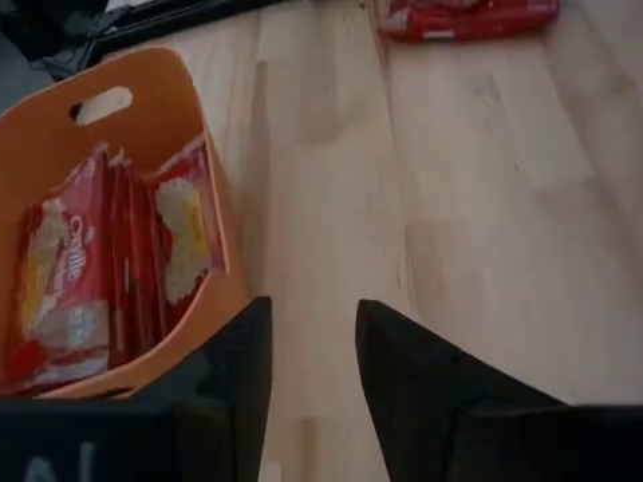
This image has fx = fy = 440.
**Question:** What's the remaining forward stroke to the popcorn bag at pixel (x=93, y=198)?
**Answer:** 0.192 meters

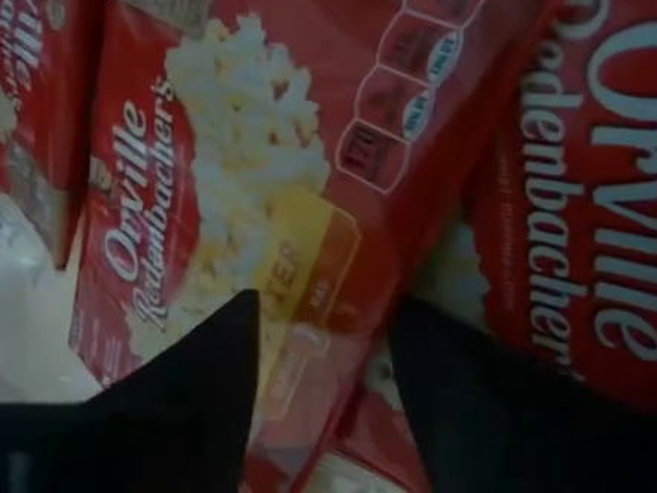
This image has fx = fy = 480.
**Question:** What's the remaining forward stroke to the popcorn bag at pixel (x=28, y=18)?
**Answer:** 0.067 meters

